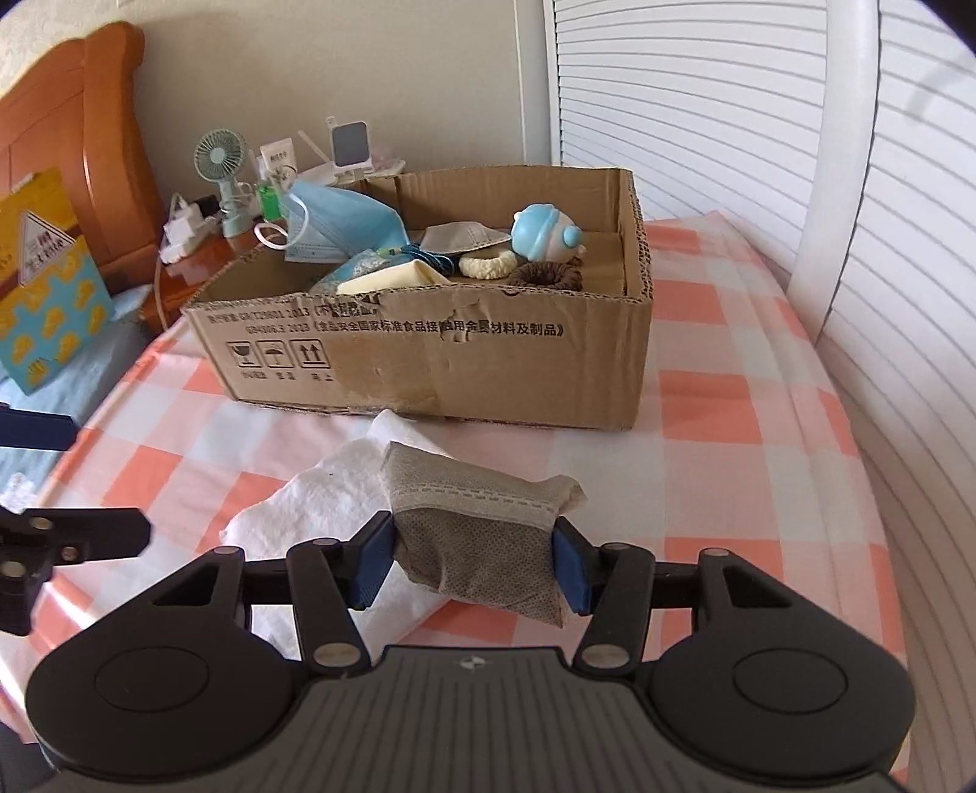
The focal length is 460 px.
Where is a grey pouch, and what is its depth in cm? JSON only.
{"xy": [476, 524], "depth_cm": 13.0}
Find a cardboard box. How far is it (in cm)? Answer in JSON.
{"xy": [440, 360], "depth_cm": 21.2}
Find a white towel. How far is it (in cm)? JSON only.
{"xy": [318, 488], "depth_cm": 20.9}
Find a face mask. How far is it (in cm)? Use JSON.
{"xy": [347, 222], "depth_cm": 31.3}
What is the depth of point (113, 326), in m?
0.599
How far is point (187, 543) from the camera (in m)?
0.202
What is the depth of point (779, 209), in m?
0.340
